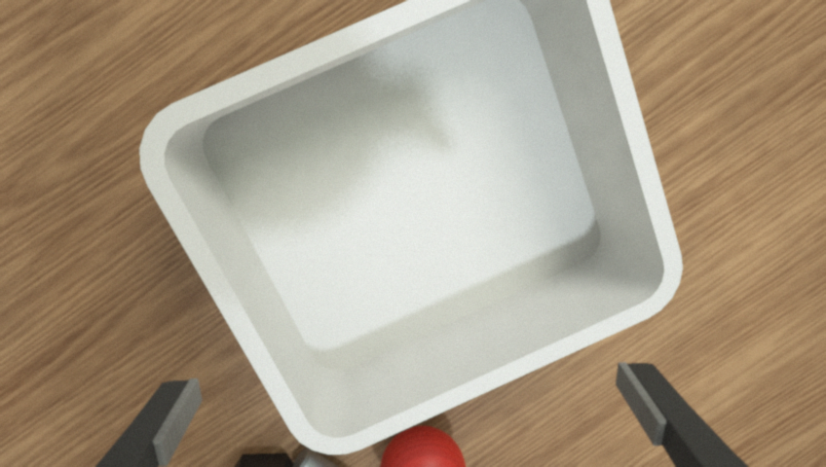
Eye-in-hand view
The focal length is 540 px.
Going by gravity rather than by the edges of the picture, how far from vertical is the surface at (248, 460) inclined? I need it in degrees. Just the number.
0
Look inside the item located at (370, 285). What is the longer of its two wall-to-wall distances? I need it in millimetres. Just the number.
127
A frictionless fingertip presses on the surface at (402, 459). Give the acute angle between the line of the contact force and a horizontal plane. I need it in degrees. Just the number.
26
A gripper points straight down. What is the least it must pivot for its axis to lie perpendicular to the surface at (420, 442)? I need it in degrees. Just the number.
77
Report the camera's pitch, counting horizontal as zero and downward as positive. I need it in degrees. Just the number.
73
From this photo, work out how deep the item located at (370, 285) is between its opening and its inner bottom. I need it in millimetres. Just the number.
45
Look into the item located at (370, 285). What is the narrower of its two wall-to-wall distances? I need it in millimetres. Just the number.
109
